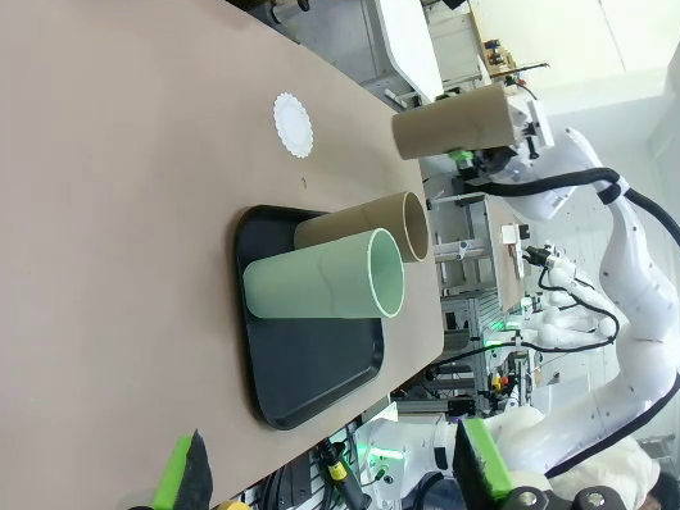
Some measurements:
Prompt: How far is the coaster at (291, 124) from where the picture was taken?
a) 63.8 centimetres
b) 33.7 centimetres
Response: a)

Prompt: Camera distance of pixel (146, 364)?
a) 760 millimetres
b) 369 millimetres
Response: b)

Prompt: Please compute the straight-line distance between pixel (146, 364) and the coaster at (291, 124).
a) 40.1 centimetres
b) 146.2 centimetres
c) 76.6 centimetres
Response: a)

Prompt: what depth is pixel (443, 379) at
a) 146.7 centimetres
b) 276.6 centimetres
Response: b)

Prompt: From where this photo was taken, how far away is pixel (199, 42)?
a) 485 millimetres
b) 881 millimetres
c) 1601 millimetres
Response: a)

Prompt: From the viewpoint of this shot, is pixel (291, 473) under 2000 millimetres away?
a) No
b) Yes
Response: b)

